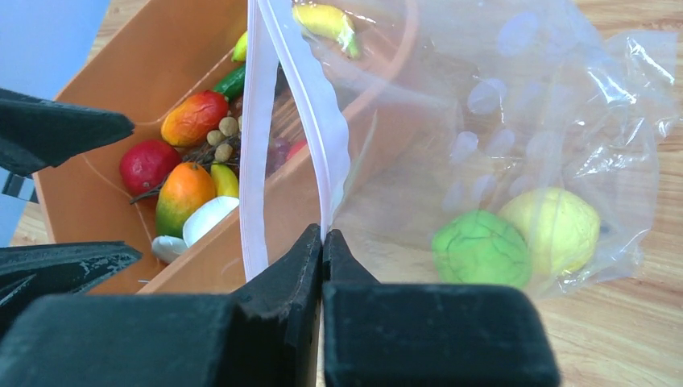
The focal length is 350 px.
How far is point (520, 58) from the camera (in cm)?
34.2
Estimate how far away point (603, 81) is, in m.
0.319
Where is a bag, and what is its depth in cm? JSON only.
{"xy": [485, 118], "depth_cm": 34.6}
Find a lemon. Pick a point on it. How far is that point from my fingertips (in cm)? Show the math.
Where the fingertips would meet: at (324, 233), depth: about 14.9 cm
Lemon: at (556, 221), depth: about 26.0 cm
Ahead = object depth - fingertip depth = 26.0 - 14.9 = 11.1 cm
Right of the fingertips: about 17.1 cm
Down from the fingertips: about 0.5 cm
Distance = sqrt(ahead^2 + right^2 + down^2) = sqrt(11.1^2 + 17.1^2 + 0.5^2) = 20.4 cm
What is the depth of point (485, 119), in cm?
34.6
